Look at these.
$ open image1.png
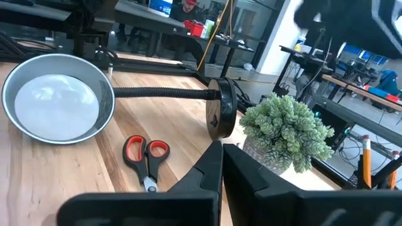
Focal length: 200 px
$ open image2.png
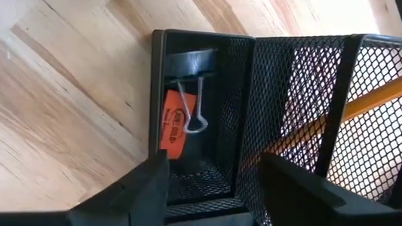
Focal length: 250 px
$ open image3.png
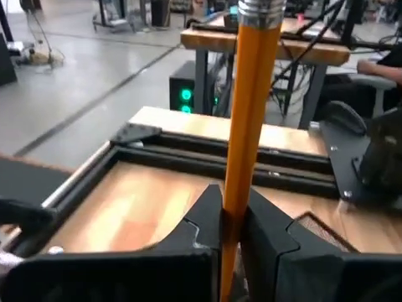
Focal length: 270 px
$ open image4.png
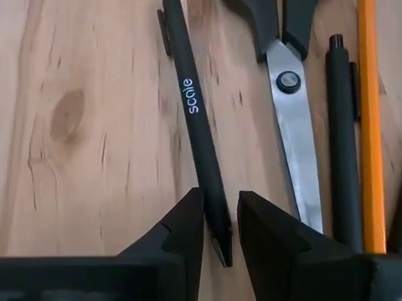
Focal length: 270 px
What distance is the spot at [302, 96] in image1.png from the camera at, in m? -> 3.12 metres.
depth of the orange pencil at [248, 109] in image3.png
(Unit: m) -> 0.07 metres.
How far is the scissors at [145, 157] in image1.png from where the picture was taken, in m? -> 0.31 metres.
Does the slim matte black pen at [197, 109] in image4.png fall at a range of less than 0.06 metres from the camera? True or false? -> False.
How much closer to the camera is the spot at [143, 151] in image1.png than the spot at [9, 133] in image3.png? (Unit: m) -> 1.76 metres.
